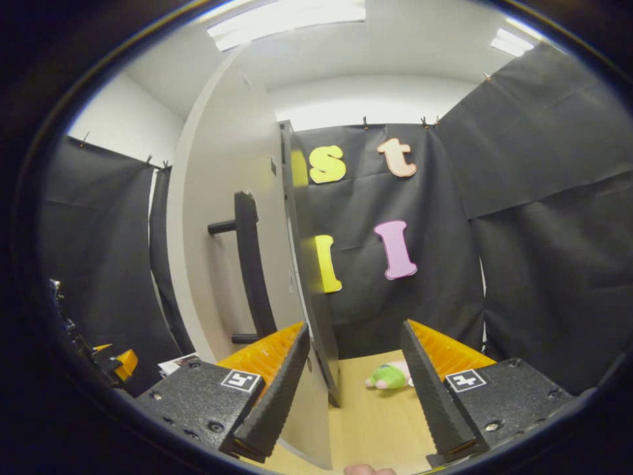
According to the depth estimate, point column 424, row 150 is 35 inches from the camera.
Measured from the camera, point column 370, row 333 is 32 inches away.
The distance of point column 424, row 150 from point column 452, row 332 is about 41 inches.
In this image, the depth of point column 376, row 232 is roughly 35 inches.
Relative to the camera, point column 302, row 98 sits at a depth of 44 inches.
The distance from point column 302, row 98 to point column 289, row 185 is 45 inches.
